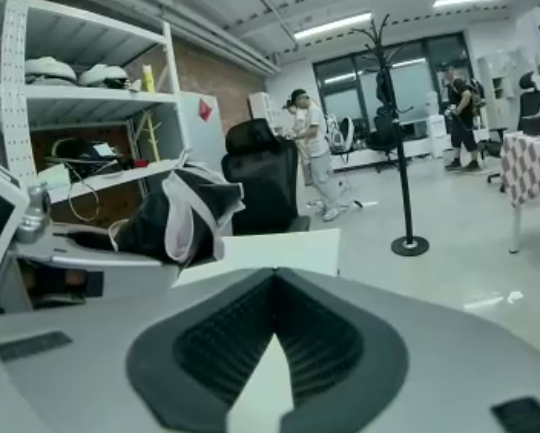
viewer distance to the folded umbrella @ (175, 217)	0.19 m
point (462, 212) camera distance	1.85 m
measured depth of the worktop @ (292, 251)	0.57 m
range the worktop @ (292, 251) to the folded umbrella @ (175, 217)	0.41 m
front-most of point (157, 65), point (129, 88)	Point (129, 88)
